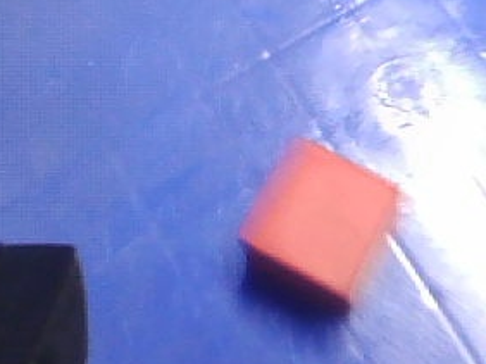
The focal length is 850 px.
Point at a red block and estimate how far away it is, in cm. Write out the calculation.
Pixel: (324, 213)
Opposite edges: (286, 284), (351, 162)
Span in pixels = √((351 - 286)² + (284 - 162)²) = 138 px
True span ≈ 3.9 cm
Depth = focal length · true span / span in pixels = 850 · 3.9 / 138 = 24.0 cm
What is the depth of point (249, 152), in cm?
27.6
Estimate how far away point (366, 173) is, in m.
0.240
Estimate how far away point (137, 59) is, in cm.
29.6
